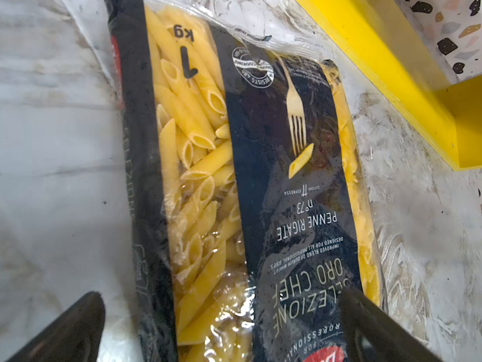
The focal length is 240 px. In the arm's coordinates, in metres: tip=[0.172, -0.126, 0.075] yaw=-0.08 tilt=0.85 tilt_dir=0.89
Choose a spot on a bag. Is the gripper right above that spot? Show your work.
Bag: pixel (254, 236)
Going straight down, the gripper lands at: (191, 293)
Error right in the image ≈ 0.034 m
Error up in the image ≈ 0.024 m
Image right, in the arm's axes = (cos(yaw), sin(yaw)) = (cos(-0.08), sin(-0.08)) = (0.997, -0.080)
Image up, in the arm's axes = (-sin(yaw), cos(yaw)) = (0.080, 0.997)
Move = error right × image right + error up × image up = 0.034 × (0.997, -0.080) + 0.024 × (0.080, 0.997) = (0.036, 0.021) m
Goal = tip + move = (0.172, -0.126) + (0.036, 0.021) = (0.208, -0.105) m
Length of the move = √(0.036² + 0.021²) = 0.042 m
Lined up (within 0.02 m)? 0.042 ≥ 0.02, so no
